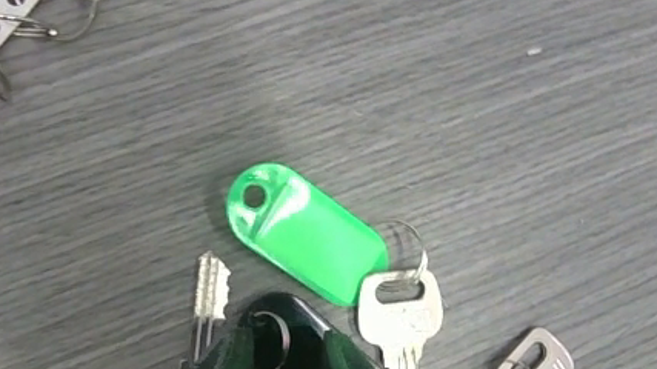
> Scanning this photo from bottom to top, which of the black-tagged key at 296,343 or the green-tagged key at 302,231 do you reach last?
the green-tagged key
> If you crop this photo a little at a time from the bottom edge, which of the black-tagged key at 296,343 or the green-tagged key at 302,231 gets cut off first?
the black-tagged key
